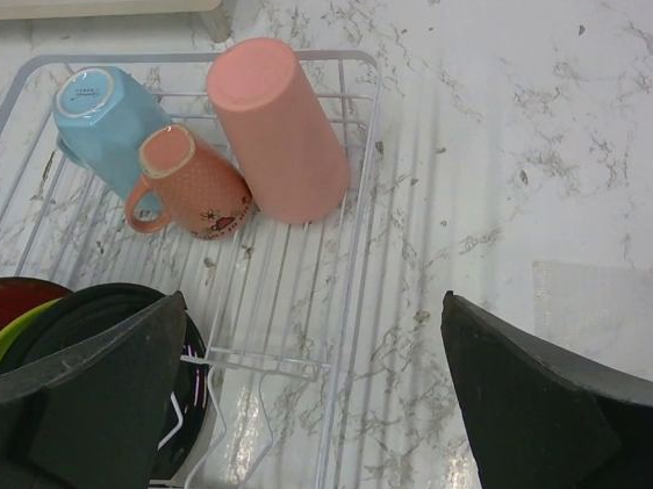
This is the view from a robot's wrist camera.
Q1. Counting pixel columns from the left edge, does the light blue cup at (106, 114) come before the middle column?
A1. Yes

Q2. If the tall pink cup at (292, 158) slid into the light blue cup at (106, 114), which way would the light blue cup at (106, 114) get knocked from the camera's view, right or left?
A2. Left

